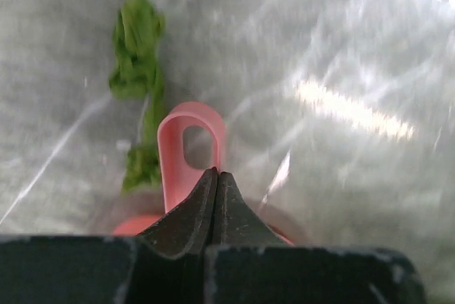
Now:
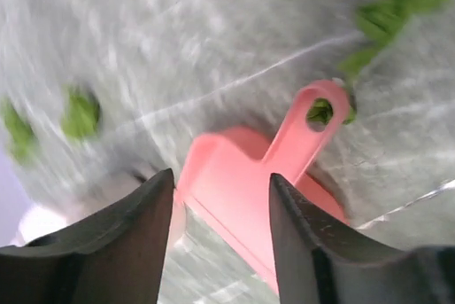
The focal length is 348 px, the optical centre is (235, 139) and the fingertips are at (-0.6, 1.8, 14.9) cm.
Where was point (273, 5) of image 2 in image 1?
[8, 99]
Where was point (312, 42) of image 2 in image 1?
[73, 117]
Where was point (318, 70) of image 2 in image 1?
[97, 141]
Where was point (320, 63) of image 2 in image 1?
[96, 133]
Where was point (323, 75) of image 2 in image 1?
[106, 144]
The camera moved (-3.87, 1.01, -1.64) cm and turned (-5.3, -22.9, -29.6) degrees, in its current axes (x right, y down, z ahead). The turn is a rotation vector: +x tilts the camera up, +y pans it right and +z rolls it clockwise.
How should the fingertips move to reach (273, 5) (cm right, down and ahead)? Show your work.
Same point in image 1: (8, 99)
Lens distortion: small
Without the rotation = (8, 99) rotated by (5.3, 22.9, 29.6) degrees = (213, 12)
Shift in x = 213 - 273 = -60 px
Pixels from centre = 213 - 235 = -22 px
Depth = (focal length * move right - pixels from centre * move ahead) / shift = (348 * (-3.87) - (-22) * (-1.64)) / (-60) = (-1346.76 - 36.08) / (-60) = -1382.84 / (-60) = 23.0 cm
Right of the camera = (x - centre x) * depth / focal length = (273 - 235) * 23.0 / 348 = 2.5 cm
Down from the camera = (y - centre y) * depth / focal length = (5 - 139) * 23.0 / 348 = -8.9 cm
From the fingertips = (right, down, depth) - fingertips = (2.5, -8.9, 23.0) - (-0.6, 1.8, 14.9) = (3.1, -10.7, 8.1) cm
Between the fingers? no
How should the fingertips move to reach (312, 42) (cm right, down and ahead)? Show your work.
Same point in image 1: (73, 117)
Lens distortion: small
Without the rotation = (73, 117) rotated by (5.3, 22.9, 29.6) degrees = (253, 50)
Shift in x = 253 - 312 = -59 px
Pixels from centre = 253 - 235 = 18 px
Depth = (focal length * move right - pixels from centre * move ahead) / shift = (348 * (-3.87) - 18 * (-1.64)) / (-59) = (-1346.76 - (-29.52)) / (-59) = -1317.24 / (-59) = 22.3 cm
Right of the camera = (x - centre x) * depth / focal length = (312 - 235) * 22.3 / 348 = 4.9 cm
Down from the camera = (y - centre y) * depth / focal length = (42 - 139) * 22.3 / 348 = -6.2 cm
From the fingertips = (right, down, depth) - fingertips = (4.9, -6.2, 22.3) - (-0.6, 1.8, 14.9) = (5.5, -8.0, 7.4) cm
Between the fingers? no
